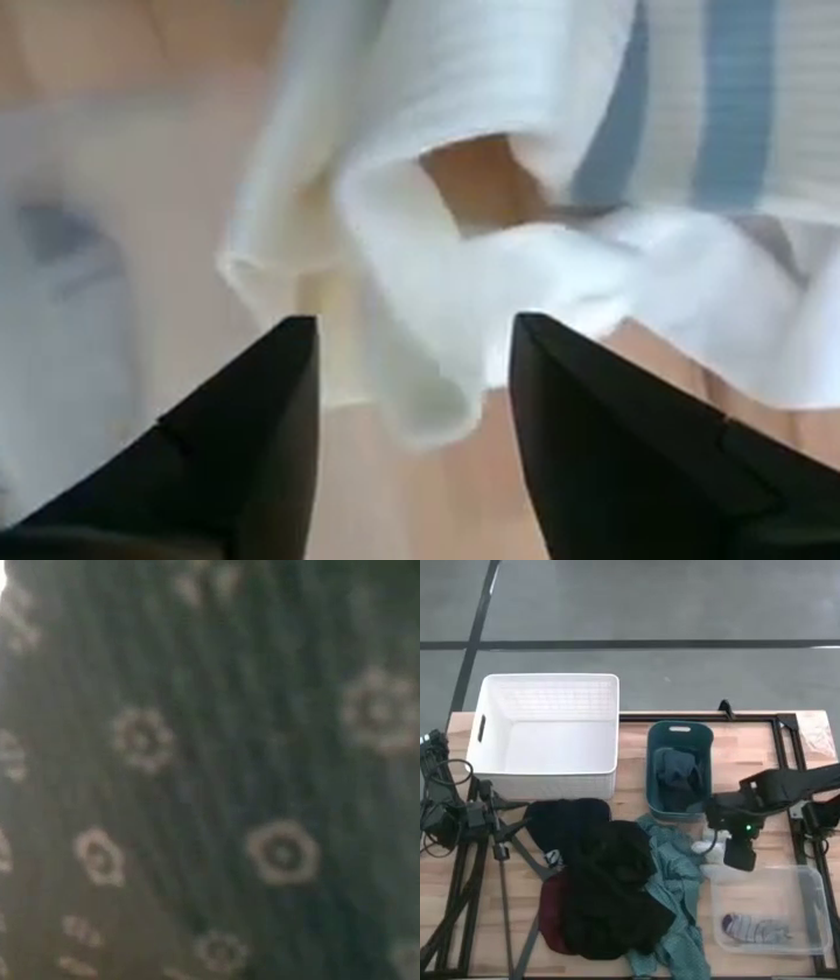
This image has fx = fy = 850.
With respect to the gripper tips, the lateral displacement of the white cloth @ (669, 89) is 0.057 m to the right.
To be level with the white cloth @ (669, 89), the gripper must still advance 0.083 m.
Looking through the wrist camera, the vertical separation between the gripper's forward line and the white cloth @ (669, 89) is 0.018 m up.
